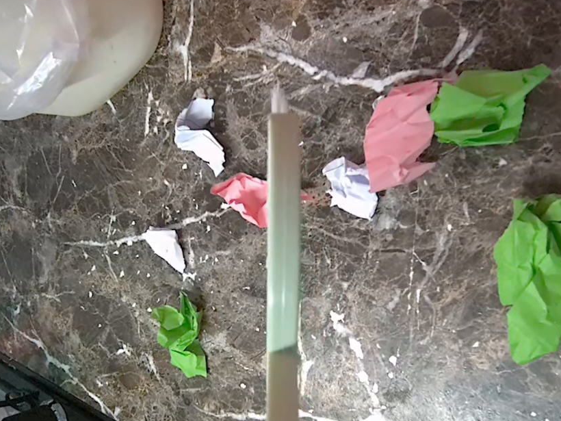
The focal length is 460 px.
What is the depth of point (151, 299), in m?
0.473
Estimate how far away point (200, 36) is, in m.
0.395
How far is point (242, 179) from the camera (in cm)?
36.9
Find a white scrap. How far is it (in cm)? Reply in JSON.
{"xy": [351, 191], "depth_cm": 31.1}
